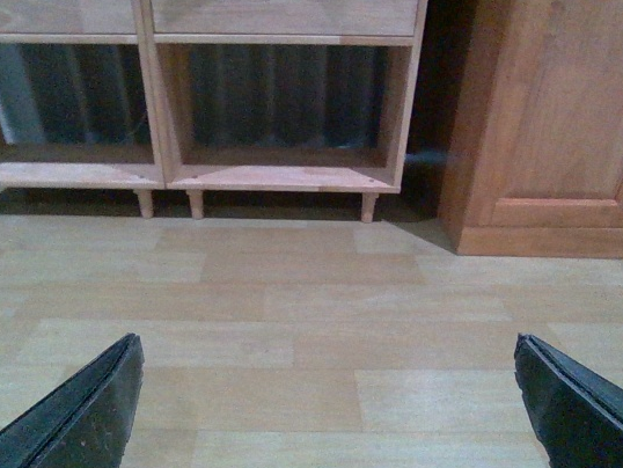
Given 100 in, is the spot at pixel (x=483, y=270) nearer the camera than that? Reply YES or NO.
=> YES
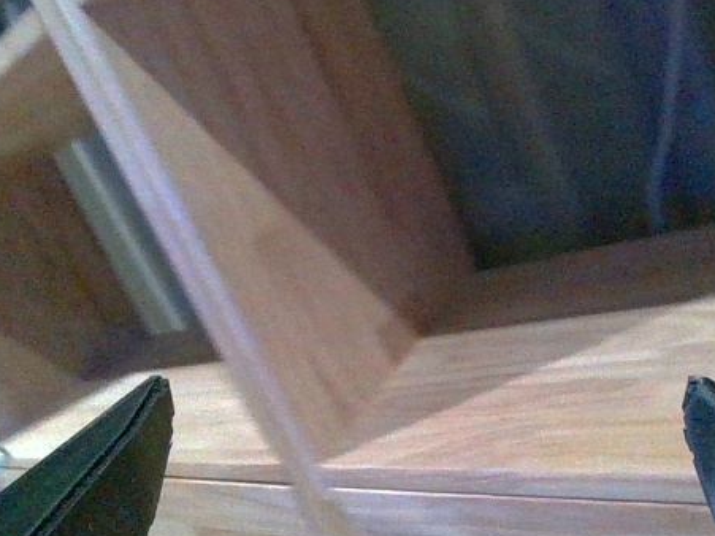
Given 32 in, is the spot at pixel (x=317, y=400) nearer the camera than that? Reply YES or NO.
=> YES
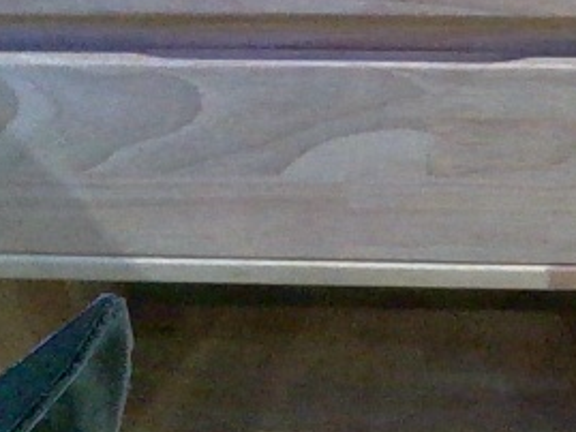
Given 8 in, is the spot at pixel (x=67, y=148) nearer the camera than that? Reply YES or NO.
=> NO
